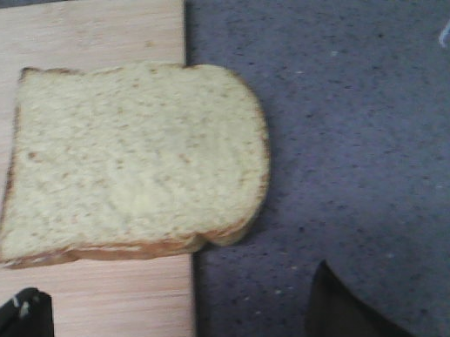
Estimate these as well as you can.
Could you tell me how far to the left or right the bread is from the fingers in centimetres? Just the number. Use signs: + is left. +2.0
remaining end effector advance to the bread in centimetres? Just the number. 12.7
